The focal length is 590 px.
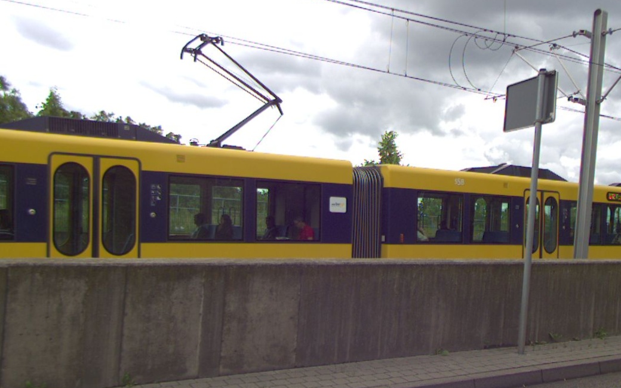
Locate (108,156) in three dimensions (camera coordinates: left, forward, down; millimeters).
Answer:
(3398, 10157, -597)

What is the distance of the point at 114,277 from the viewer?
5.07 m

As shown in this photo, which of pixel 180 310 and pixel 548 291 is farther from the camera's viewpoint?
pixel 548 291

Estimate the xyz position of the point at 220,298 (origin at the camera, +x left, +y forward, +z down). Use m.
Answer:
(0.85, 5.51, 0.95)

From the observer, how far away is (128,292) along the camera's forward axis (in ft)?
16.9

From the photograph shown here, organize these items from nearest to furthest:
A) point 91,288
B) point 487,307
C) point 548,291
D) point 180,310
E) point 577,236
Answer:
1. point 91,288
2. point 180,310
3. point 487,307
4. point 548,291
5. point 577,236

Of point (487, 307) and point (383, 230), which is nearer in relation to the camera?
point (487, 307)

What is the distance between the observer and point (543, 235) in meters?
19.1

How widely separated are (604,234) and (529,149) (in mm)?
12198

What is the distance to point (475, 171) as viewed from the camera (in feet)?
47.0

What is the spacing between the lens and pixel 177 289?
5.33 m

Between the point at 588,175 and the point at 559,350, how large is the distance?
30.7 feet

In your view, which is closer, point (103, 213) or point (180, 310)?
point (180, 310)

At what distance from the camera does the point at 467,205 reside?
17437mm

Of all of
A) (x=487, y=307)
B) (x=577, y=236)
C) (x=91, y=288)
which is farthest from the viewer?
(x=577, y=236)

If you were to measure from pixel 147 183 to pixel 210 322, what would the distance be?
5.48m

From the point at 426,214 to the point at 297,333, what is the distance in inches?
321

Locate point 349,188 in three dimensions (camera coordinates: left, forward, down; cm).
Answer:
(-85, 1275, -11)

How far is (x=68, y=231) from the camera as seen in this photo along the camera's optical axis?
10159 millimetres

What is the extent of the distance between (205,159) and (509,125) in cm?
562

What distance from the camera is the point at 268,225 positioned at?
12175 millimetres

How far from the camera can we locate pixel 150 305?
5.22m

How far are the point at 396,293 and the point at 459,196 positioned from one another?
1152 centimetres
